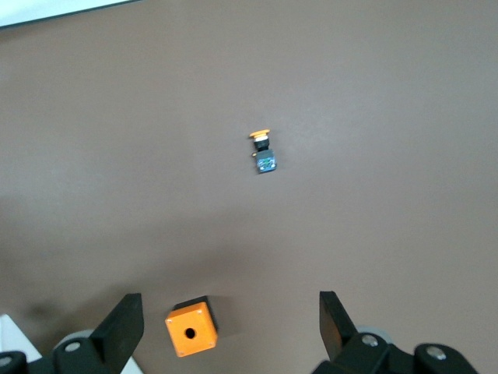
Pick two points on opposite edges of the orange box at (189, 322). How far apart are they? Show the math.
True size: about 9.4 cm
Opposite edges: (183, 303), (199, 351)
Apparent size = sqrt((199 - 183)^2 + (351 - 303)^2) = 51 px
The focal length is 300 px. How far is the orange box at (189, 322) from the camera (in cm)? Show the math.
Depth = focal length * true size / apparent size = 300 * 9.4 / 51 = 55.3 cm
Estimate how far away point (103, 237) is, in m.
0.61
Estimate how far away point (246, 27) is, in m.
0.57
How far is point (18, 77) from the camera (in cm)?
59.5
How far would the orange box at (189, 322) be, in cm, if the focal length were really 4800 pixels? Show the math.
Depth = focal length * true size / apparent size = 4800 * 9.4 / 51 = 884.7 cm
